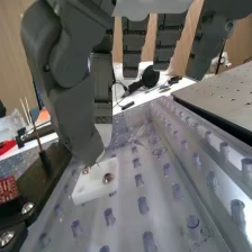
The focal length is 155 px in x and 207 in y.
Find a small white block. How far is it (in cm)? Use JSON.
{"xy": [93, 182], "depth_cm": 13.3}
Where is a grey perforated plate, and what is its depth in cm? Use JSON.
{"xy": [228, 92], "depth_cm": 23.3}
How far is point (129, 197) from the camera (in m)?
0.115
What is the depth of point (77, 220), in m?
0.113
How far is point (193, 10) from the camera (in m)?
2.410
